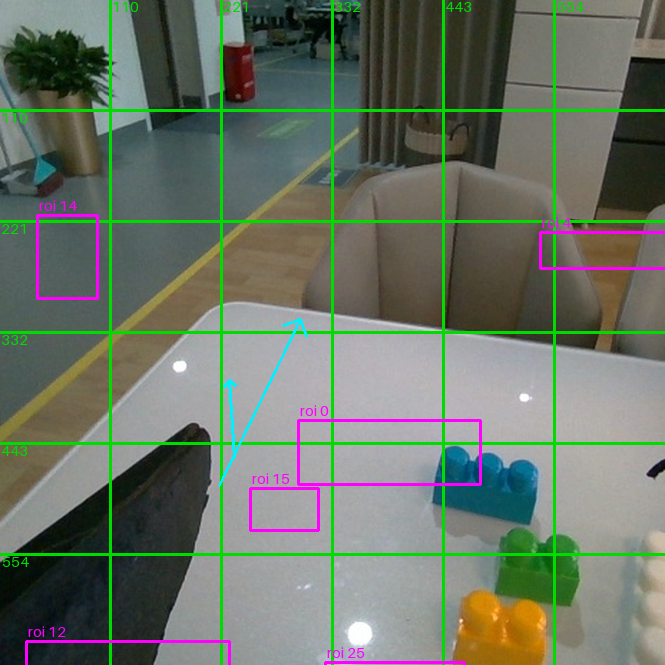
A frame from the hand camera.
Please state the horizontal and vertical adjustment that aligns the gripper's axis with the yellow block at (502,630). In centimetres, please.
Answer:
right by 7.0 centimeters / down by 30.8 centimeters
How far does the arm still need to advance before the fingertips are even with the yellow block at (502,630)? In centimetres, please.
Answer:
15.9 centimeters
